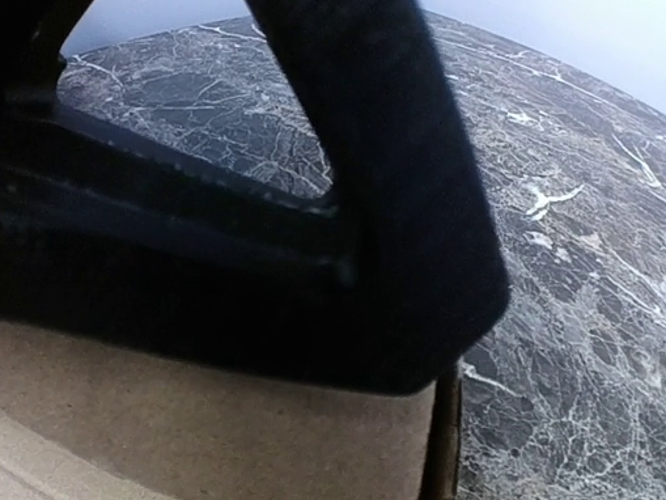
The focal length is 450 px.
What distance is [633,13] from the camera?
1.356 feet

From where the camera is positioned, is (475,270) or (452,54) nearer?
(475,270)

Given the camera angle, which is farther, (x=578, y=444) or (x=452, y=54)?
(x=452, y=54)

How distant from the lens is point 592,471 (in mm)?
127

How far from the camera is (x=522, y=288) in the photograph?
192mm

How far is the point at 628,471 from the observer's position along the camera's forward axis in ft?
0.413

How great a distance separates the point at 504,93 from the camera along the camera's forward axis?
0.374 m

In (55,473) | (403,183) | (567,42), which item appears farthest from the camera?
(567,42)

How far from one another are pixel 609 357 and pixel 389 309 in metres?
0.171

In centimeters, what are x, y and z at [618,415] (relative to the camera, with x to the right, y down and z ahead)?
(11.3, 6.4, 14.4)

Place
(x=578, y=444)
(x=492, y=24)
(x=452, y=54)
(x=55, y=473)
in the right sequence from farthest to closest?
(x=492, y=24), (x=452, y=54), (x=578, y=444), (x=55, y=473)

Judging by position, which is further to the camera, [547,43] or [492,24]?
[492,24]

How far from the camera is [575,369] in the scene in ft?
0.525

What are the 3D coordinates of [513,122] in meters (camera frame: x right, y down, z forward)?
(0.143, -0.100, 0.326)

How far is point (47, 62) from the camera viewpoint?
5.3cm

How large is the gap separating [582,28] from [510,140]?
0.339 m

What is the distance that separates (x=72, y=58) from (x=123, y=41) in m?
0.083

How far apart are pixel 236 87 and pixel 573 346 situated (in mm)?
304

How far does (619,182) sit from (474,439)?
9.30 inches

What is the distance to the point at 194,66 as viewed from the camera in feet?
1.258

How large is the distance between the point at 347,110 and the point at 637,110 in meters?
0.519

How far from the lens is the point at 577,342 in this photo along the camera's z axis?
0.170 m

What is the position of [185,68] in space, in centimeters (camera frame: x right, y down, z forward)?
(-13.5, -16.8, 37.6)
